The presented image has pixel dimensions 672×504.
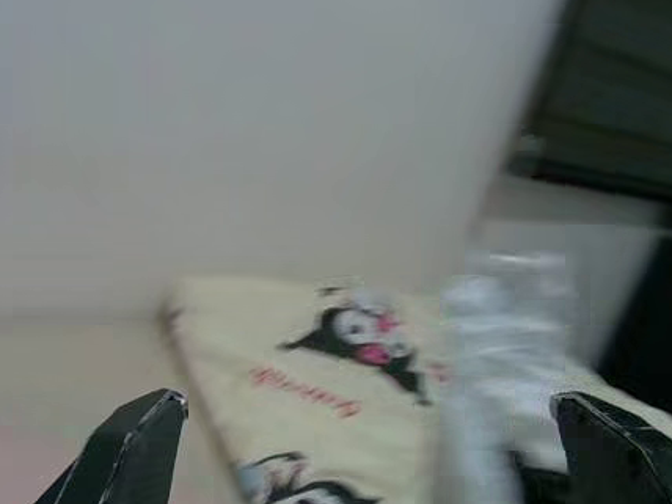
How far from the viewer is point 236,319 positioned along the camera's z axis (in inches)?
33.84

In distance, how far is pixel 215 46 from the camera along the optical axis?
825 mm

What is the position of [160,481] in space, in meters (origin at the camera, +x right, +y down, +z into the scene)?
(-0.028, 0.037, 0.098)

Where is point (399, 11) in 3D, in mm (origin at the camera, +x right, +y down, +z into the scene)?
(87, -331, 912)

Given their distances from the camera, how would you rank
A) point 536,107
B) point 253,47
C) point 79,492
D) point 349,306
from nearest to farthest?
1. point 79,492
2. point 253,47
3. point 349,306
4. point 536,107

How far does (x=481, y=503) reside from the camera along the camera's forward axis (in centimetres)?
15.0

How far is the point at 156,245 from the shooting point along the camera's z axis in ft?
2.87

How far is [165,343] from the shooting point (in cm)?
85.1

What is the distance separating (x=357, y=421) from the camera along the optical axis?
745mm

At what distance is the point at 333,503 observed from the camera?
577 mm

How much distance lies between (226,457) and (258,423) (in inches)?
1.97

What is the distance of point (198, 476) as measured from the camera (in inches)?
24.65

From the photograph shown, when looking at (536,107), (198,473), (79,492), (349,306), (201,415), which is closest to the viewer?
(79,492)

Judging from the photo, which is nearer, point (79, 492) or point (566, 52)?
point (79, 492)

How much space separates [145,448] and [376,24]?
886 mm

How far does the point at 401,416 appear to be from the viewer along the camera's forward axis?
784 mm

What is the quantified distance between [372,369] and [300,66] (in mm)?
422

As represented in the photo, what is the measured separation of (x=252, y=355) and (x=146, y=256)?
209 mm

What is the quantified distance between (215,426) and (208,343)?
5.57 inches

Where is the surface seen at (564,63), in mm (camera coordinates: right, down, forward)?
(371, -305, 1070)

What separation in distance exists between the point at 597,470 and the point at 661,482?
0.02 meters

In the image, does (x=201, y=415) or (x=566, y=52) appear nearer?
(x=201, y=415)
